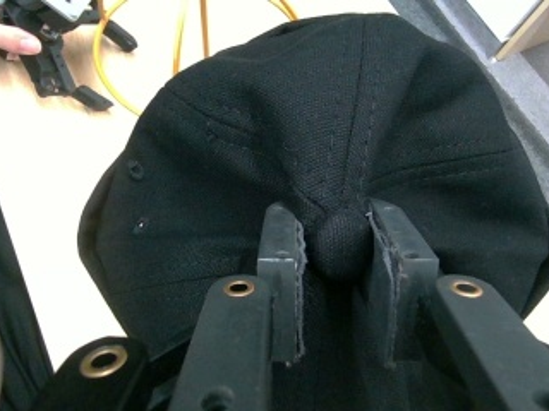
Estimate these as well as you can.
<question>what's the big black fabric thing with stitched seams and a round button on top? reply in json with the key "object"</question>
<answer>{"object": "cap"}</answer>
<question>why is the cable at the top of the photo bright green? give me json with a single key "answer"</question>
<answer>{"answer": "it isn't green, the cable at the top is yellow-orange"}</answer>
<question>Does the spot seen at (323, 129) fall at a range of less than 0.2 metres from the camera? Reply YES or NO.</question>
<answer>YES</answer>
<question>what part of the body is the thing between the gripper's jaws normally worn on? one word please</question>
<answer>head</answer>
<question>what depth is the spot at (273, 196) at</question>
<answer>0.098 metres</answer>
